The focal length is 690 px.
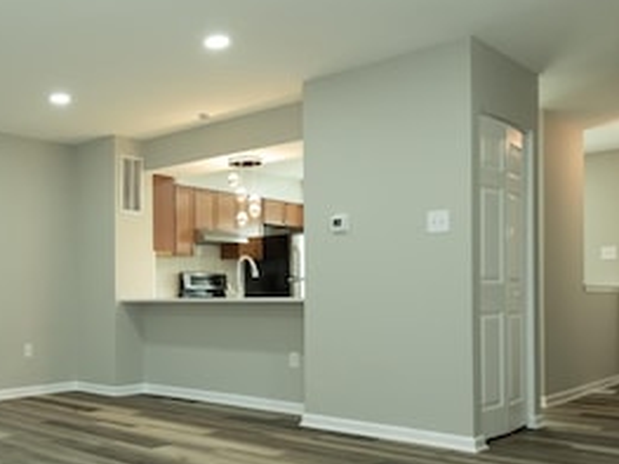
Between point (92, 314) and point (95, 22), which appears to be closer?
point (95, 22)

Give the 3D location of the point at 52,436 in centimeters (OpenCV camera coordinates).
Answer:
(-166, 134, 415)

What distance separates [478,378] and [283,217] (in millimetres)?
5160

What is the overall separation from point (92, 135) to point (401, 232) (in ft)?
10.4

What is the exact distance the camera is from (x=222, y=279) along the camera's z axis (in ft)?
24.5

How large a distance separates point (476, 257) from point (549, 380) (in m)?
2.36

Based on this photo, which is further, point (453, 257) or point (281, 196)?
point (281, 196)

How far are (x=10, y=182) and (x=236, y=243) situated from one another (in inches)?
119

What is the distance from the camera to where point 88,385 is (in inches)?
249

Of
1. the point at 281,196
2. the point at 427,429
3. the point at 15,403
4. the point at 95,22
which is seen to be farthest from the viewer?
the point at 281,196

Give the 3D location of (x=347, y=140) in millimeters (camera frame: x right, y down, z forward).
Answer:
(202, -605, 4920)

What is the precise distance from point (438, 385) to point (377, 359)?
416 mm

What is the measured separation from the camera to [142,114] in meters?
5.67

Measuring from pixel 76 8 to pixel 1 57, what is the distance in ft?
2.93

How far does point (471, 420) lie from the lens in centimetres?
434

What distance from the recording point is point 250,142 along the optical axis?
19.3 feet

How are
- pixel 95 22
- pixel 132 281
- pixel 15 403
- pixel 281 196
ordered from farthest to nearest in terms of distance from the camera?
pixel 281 196, pixel 132 281, pixel 15 403, pixel 95 22

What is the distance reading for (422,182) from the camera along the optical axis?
4630 millimetres

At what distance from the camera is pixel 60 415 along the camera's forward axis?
4.92 meters

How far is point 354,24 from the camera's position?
4176 mm

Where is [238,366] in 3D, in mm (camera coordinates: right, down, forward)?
(-623, 1160, 5866)

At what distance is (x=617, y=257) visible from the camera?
8.38 meters

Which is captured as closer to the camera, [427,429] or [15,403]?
[427,429]
